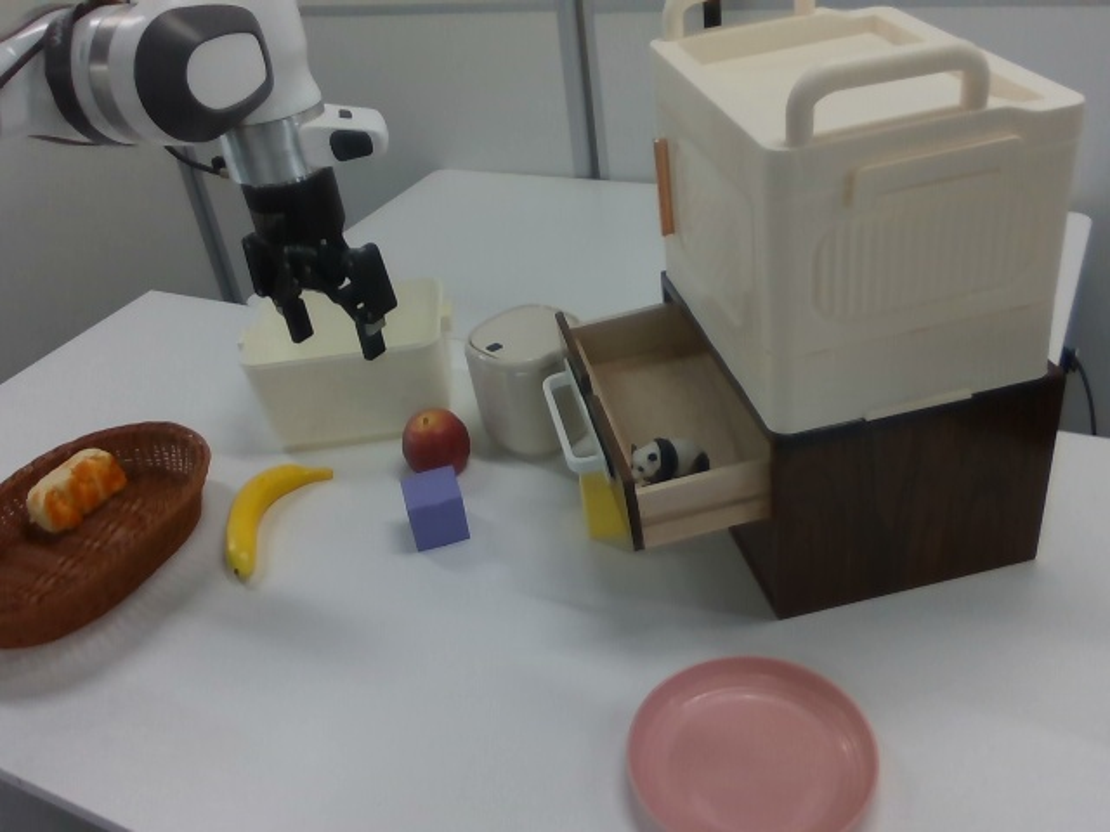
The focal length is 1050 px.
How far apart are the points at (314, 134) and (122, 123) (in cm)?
14.4
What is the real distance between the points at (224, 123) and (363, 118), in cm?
12.9
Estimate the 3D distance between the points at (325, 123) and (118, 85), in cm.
16.0
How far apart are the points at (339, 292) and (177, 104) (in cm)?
21.9
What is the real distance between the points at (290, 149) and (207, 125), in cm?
9.1
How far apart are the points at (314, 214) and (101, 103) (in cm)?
18.2
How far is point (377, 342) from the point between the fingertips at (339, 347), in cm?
5.9
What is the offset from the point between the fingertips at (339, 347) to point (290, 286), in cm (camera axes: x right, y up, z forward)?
-3.8, 5.2, -2.1
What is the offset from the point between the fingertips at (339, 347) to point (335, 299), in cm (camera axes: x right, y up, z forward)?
1.0, 3.7, -6.3
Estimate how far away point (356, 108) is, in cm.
85.7
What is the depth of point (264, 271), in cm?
93.5
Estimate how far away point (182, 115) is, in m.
0.708
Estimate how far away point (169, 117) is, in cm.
70.6
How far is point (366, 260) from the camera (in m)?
0.858
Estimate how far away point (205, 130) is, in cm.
72.7
